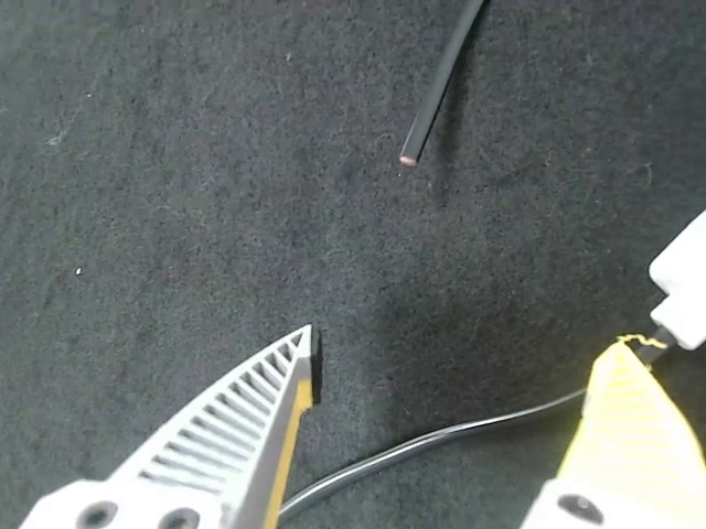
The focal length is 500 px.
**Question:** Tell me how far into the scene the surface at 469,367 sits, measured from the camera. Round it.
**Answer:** The surface at 469,367 appears at a camera distance of 14 centimetres.

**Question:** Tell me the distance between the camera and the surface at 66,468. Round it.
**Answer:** The camera sees the surface at 66,468 at a depth of 17 centimetres.

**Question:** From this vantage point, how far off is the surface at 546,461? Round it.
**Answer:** The camera's distance to the surface at 546,461 comes out to 13 centimetres.

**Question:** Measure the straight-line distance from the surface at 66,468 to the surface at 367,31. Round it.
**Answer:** From the surface at 66,468 to the surface at 367,31 it is 18 centimetres.

